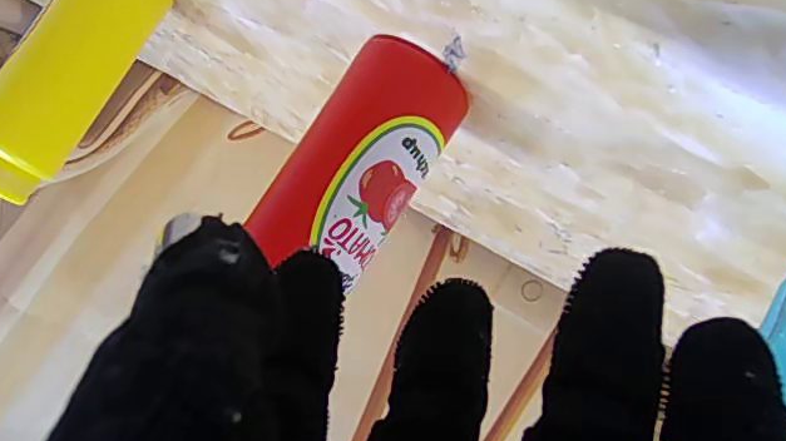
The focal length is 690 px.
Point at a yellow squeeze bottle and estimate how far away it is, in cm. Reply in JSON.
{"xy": [36, 110], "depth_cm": 32.2}
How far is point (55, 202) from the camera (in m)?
0.521
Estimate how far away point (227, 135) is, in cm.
52.0
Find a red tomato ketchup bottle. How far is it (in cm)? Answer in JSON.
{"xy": [337, 198], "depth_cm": 23.6}
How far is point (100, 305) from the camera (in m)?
0.496
